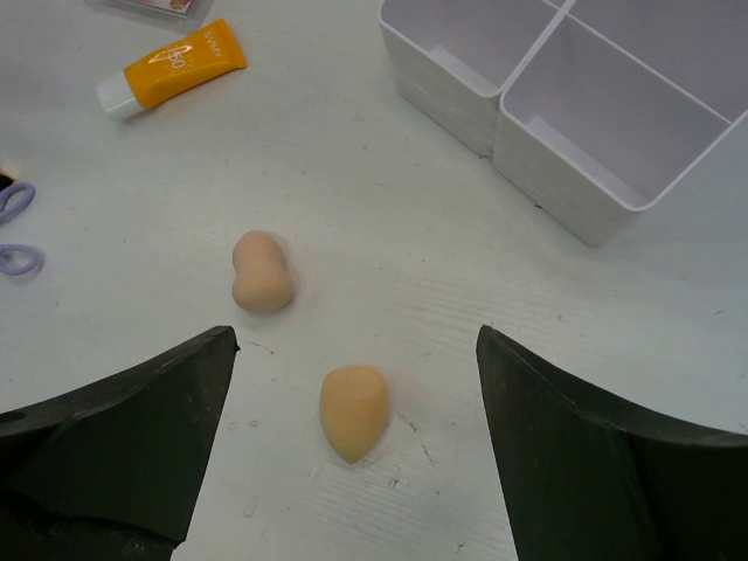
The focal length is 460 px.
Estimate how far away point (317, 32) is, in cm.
36.1
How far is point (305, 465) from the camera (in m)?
0.292
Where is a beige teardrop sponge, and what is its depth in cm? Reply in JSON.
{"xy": [353, 411], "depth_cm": 26.2}
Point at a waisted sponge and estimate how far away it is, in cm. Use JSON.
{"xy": [261, 271], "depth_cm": 29.0}
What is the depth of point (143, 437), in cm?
9.3
